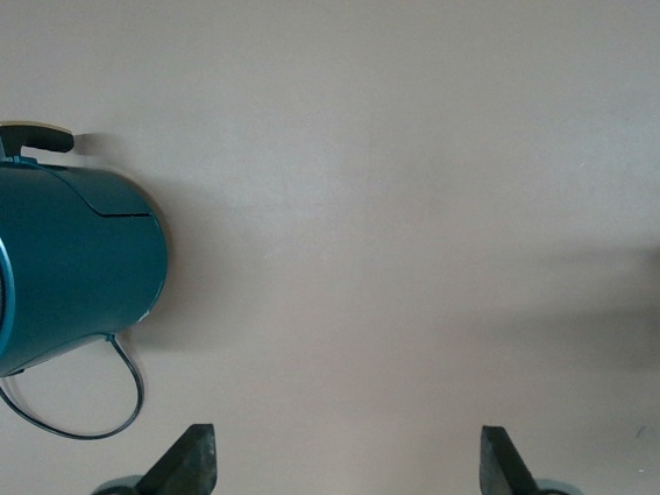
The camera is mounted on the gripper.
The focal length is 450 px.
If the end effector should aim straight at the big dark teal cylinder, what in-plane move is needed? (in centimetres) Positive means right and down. (-30.0, -6.4)
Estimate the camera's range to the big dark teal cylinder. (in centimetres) 47.4
